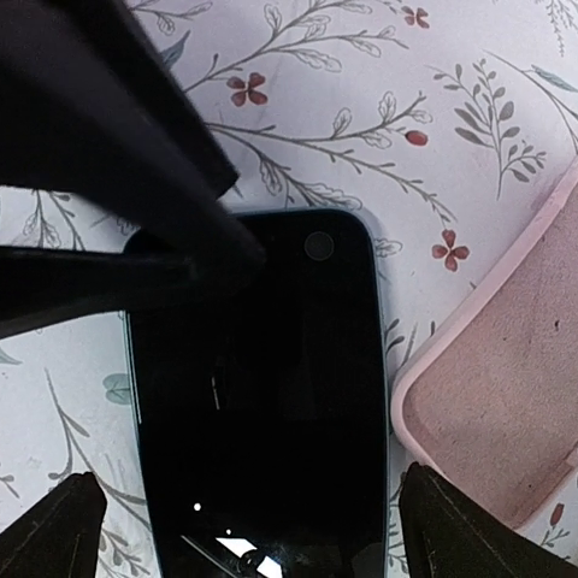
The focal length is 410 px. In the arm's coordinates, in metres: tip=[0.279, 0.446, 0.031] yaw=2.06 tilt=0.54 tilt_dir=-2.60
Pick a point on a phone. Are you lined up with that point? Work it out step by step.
Phone: pixel (261, 412)
Where the gripper would land: (251, 470)
Error right in the picture ≈ 0.004 m
Error up in the picture ≈ 0.018 m
Picture right, in the arm's axes = (cos(yaw), sin(yaw)) = (cos(2.06), sin(2.06)) = (-0.470, 0.883)
Picture up, in the arm's axes = (-sin(yaw), cos(yaw)) = (-0.883, -0.470)
Move = error right × picture right + error up × picture up = 0.004 × (-0.470, 0.883) + 0.018 × (-0.883, -0.470) = (-0.018, -0.005) m
New position = tip + move = (0.279, 0.446) + (-0.018, -0.005) = (0.261, 0.441) m
Length of the move = √((-0.018)² + (-0.005)²) = 0.019 m
Lined up (within 0.02 m)? 0.019 < 0.02, so yes
